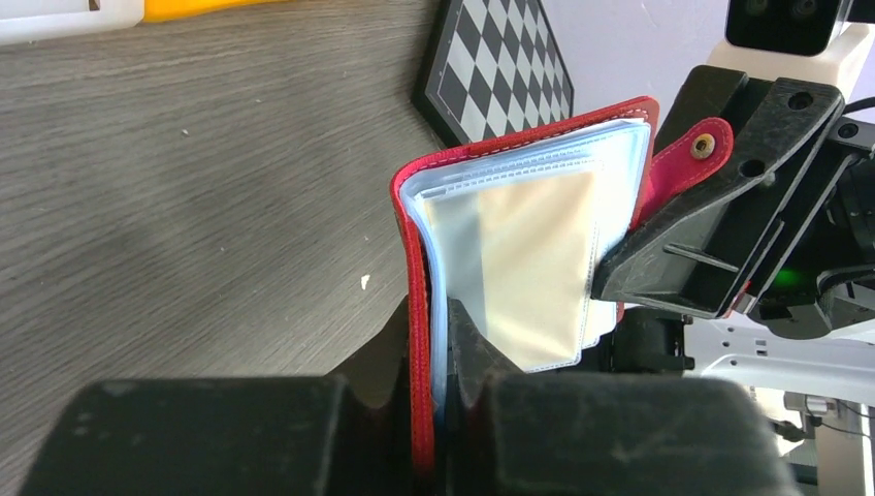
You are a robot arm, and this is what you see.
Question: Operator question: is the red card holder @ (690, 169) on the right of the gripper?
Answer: yes

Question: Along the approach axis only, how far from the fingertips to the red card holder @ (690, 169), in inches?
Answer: I'd say 2.0 inches.

